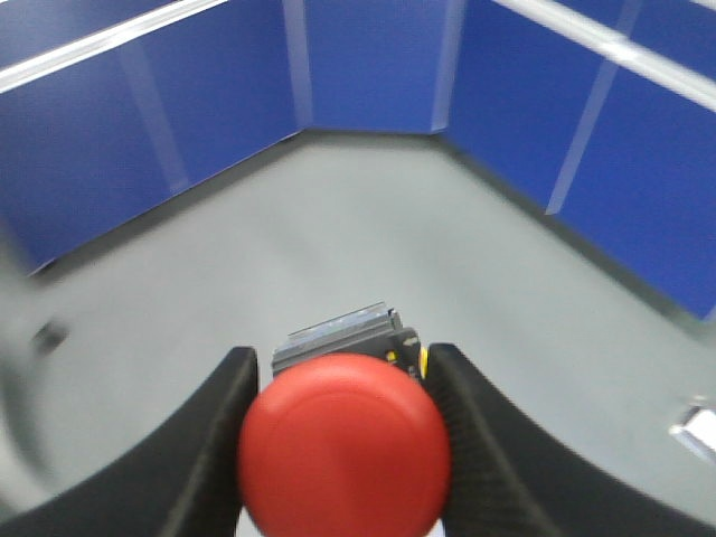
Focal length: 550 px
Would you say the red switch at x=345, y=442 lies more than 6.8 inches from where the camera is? no
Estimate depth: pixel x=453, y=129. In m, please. 1.696 meters
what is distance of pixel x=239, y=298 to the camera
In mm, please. 1305 millimeters
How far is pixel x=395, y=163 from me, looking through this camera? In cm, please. 158.2 centimeters
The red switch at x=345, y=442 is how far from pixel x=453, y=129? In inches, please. 66.2 inches
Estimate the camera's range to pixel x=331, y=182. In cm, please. 154.9 centimeters
